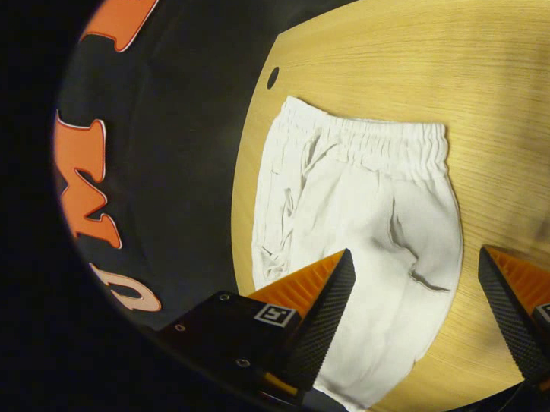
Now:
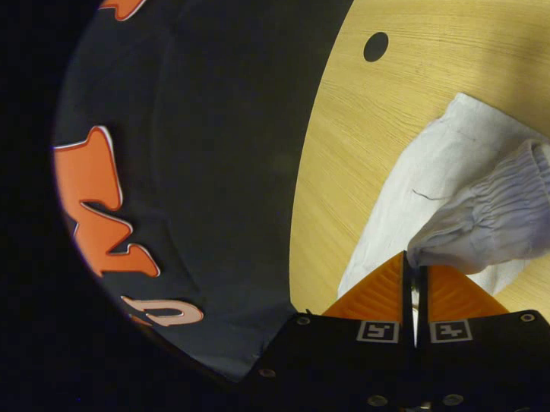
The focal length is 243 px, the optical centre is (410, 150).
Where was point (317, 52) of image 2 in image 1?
[245, 85]
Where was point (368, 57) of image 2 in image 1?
[268, 86]
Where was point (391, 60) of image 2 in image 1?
[278, 85]
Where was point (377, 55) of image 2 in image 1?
[274, 83]
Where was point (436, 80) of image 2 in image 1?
[292, 92]
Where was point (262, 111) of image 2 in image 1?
[204, 128]
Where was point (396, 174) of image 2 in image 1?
[265, 161]
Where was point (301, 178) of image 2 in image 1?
[234, 186]
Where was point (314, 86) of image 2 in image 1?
[244, 111]
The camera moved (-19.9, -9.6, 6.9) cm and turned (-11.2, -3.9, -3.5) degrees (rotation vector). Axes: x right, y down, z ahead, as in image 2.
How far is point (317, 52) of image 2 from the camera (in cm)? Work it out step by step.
In image 1: (245, 85)
Lens distortion: too large to triangulate
Depth by eye ≈ 42.1 cm
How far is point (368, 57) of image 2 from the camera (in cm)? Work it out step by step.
In image 1: (268, 86)
Lens distortion: too large to triangulate
Depth by eye ≈ 37.2 cm
